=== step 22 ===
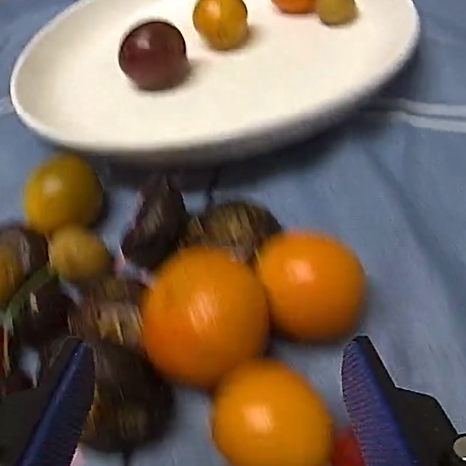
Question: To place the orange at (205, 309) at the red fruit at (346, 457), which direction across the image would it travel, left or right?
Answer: right

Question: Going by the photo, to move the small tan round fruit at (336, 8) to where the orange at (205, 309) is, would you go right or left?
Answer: left

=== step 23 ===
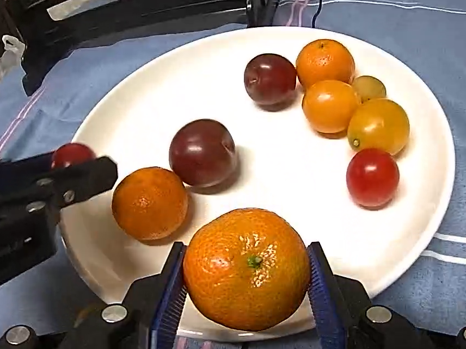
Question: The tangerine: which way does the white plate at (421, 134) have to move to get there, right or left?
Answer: left

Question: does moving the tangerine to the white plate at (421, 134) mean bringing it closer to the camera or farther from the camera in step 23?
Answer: farther

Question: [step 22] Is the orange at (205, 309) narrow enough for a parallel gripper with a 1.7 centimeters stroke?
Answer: no

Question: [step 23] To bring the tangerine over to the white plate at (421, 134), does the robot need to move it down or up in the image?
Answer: up

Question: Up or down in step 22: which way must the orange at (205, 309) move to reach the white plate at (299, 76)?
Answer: up

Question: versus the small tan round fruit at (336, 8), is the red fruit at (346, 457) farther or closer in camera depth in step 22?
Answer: closer

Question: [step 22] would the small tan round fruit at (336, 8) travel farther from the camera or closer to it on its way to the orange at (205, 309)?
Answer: closer

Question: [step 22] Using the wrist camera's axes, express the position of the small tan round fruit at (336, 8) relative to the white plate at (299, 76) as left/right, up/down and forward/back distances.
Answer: 3.0 centimeters right; 5.5 centimeters up; 2.3 centimeters forward

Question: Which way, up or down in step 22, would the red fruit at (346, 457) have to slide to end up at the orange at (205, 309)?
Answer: up

